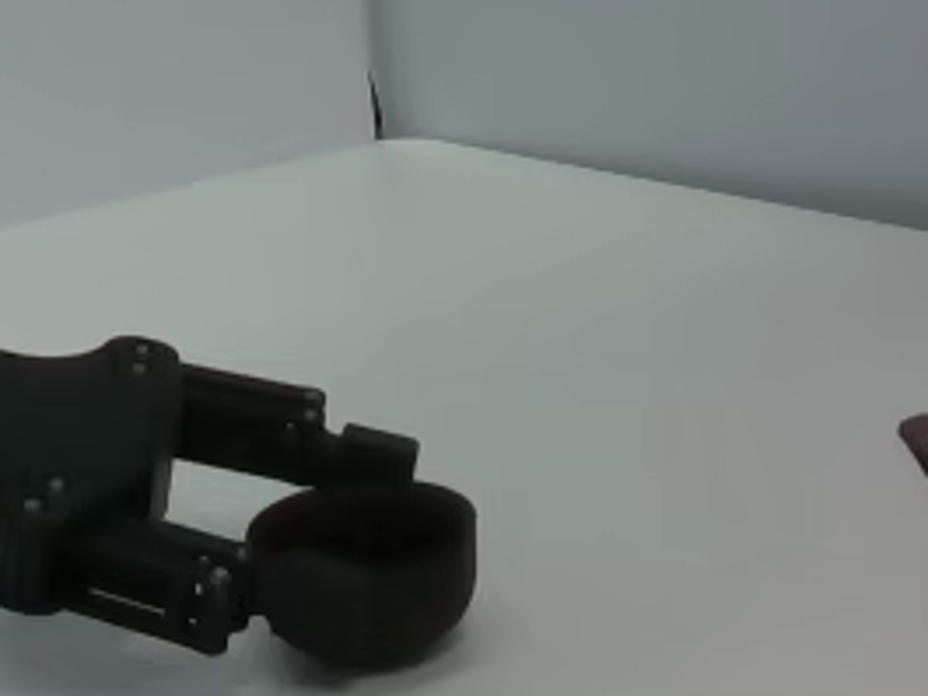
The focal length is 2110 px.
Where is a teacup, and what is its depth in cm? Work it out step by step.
Location: (365, 568)
Edges: (252, 584), (476, 572)
Span in the image = sqrt((476 - 252)**2 + (584 - 572)**2) = 224 px
True span ~ 5.0 cm
Depth = focal length * true span / span in the image = 2110 * 5.0 / 224 = 47.1 cm
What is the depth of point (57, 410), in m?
0.47
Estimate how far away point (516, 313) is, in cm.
71.8
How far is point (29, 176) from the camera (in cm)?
95.4
